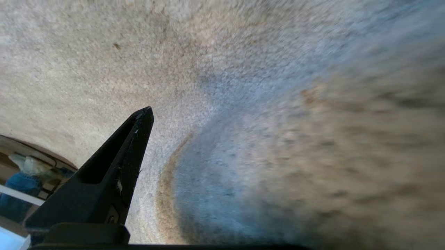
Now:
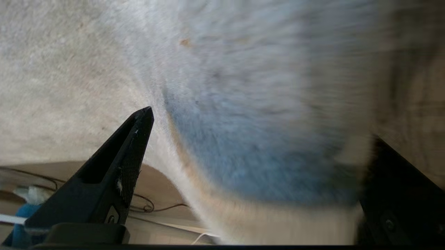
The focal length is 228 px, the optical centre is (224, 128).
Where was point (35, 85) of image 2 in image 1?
[90, 101]
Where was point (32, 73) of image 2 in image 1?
[94, 93]
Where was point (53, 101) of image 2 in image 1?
[99, 115]
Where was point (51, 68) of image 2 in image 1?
[117, 97]
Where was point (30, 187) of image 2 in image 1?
[27, 157]
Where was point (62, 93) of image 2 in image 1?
[113, 113]
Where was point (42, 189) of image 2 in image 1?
[39, 162]
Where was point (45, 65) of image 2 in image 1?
[112, 93]
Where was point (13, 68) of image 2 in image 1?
[77, 85]
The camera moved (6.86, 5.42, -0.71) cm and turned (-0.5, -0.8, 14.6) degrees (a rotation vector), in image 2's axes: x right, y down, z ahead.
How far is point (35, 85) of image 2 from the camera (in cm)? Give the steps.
Match in image 1: (90, 101)
Lens distortion: small
With the camera's turn undone = (90, 101) rotated by (0.5, 0.8, -14.6) degrees = (91, 133)
Parallax in x = 91 - 35 = 56 px
Pixels from centre = 91 - 224 = -133 px
Depth = (focal length * move right - pixels from centre * move ahead) / parallax = (228 * 6.86 - (-133) * (-0.71)) / 56 = (1564.08 - 94.43) / 56 = 1469.65 / 56 = 26.2 cm
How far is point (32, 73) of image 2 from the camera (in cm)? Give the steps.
Match in image 1: (94, 93)
Lens distortion: small
With the camera's turn undone = (94, 93) rotated by (0.5, 0.8, -14.6) degrees = (93, 125)
Parallax in x = 93 - 32 = 61 px
Pixels from centre = 93 - 224 = -131 px
Depth = (focal length * move right - pixels from centre * move ahead) / parallax = (228 * 6.86 - (-131) * (-0.71)) / 61 = (1564.08 - 93.01) / 61 = 1471.07 / 61 = 24.1 cm
